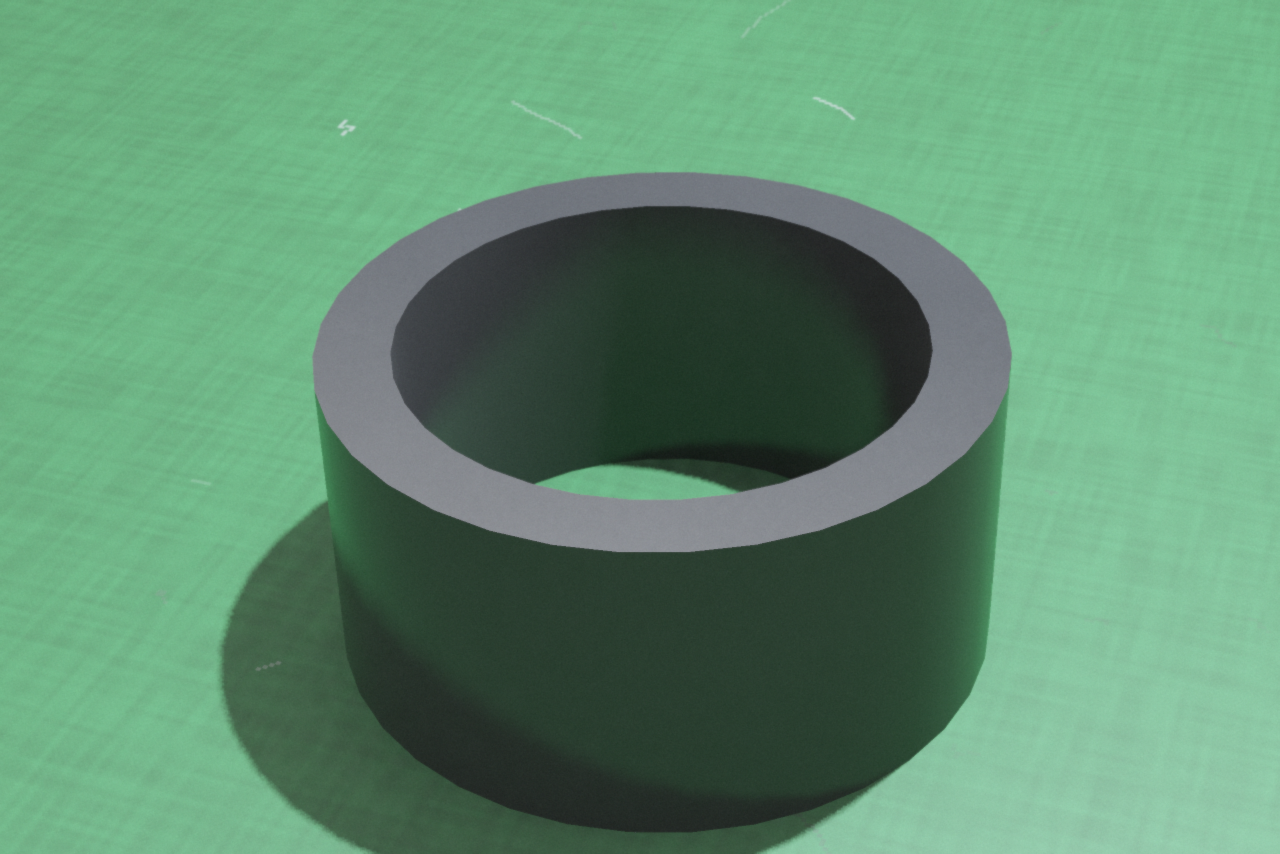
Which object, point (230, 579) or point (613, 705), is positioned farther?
point (230, 579)

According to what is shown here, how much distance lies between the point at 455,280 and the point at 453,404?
2.1cm

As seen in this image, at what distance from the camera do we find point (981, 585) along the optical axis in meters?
0.325

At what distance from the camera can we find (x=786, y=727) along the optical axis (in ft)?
1.002

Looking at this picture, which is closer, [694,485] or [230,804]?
[230,804]

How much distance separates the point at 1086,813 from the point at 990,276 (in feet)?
0.462

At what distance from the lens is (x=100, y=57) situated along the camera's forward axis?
20.24 inches

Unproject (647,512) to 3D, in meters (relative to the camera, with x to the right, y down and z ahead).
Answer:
(0.001, 0.011, 0.292)

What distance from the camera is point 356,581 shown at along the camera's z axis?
1.051ft

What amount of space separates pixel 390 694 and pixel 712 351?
0.082 metres

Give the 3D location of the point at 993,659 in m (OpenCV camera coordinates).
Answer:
(0.052, 0.034, 0.341)

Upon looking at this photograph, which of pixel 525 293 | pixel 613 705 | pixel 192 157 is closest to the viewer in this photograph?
pixel 613 705

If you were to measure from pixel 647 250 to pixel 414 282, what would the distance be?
0.041 metres

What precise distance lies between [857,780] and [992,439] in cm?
5.0

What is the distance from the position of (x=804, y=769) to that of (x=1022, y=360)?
0.120 meters

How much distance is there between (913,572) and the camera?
303 millimetres

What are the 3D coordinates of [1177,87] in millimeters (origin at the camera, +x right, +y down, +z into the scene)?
(114, -72, 491)

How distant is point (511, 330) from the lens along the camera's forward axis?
36.0 cm

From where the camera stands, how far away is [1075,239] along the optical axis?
440 millimetres

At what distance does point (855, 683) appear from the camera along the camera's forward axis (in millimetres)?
307

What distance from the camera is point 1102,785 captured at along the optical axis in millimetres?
318

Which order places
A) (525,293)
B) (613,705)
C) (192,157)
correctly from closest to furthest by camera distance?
(613,705) → (525,293) → (192,157)
